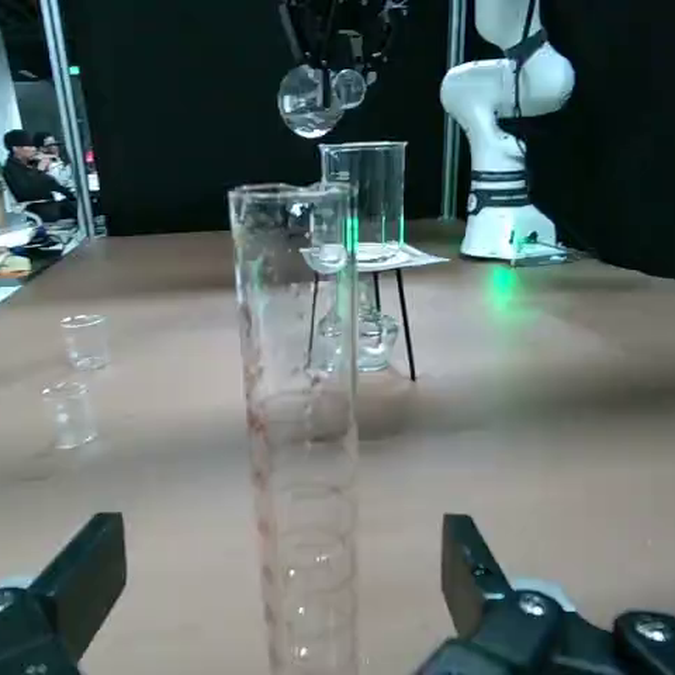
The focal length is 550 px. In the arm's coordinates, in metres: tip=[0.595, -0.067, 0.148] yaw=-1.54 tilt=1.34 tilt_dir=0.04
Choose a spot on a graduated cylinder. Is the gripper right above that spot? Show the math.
Graduated cylinder: at (297, 422)
Spot straight below the gripper: (287, 522)
Gap right in the image: about 0.006 m
Gap up in the image: about -0.007 m, ignoring height (the point only appears above the landing spot because of the viewpoint)
Image right, in the arm's axes = (cos(yaw), sin(yaw)) = (cos(-1.54), sin(-1.54)) = (0.031, -1.000)
Image up, in the arm's axes = (-sin(yaw), cos(yaw)) = (1.000, 0.031)
Move = gap right * image right + gap up * image up = 0.006 * (0.031, -1.000) + (-0.007) * (1.000, 0.031) = (-0.007, -0.006) m
Goal = tip + move = (0.595, -0.067) + (-0.007, -0.006) = (0.588, -0.073) m
Distance to move = sqrt((-0.007)^2 + (-0.006)^2) = 0.009 m
Lined up (within 0.02 m)? 0.009 < 0.02, so yes
